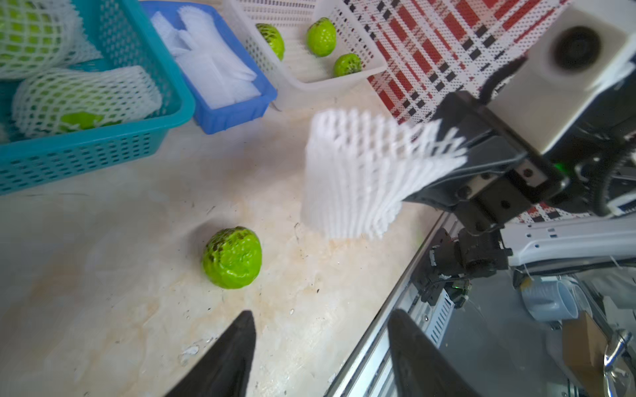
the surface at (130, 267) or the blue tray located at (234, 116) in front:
the surface at (130, 267)
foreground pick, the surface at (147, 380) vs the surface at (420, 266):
the surface at (147, 380)
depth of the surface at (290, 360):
30 centimeters
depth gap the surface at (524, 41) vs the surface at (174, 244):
23 centimeters
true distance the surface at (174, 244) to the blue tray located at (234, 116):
20 centimeters
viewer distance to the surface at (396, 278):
44 centimeters
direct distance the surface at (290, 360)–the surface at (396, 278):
25 centimeters
